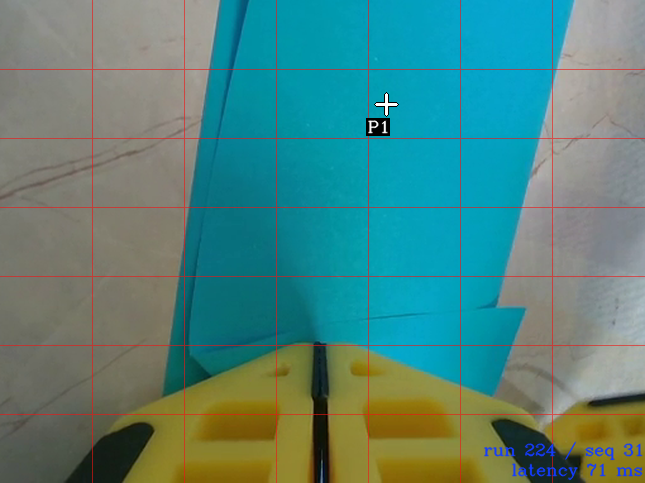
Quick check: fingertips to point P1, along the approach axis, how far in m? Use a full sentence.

The axial distance from the jaws to point P1 is 0.020 m.

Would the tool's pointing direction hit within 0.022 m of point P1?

No.

